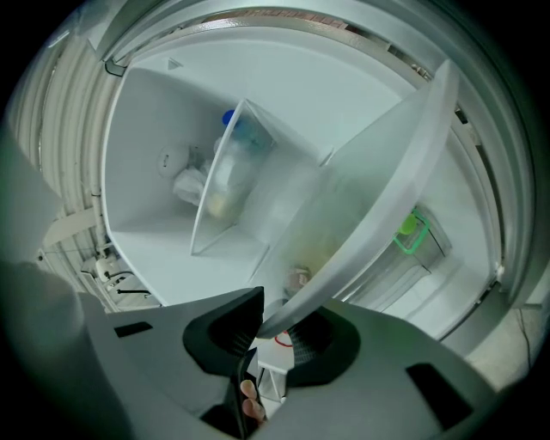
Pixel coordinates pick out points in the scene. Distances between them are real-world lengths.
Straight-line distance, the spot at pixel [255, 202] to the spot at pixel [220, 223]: 16.8 cm.
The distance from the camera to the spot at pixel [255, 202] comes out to 53.8 cm.
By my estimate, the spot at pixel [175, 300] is 22.0 cm from the camera.
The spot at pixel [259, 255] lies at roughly 49.3 cm from the camera.
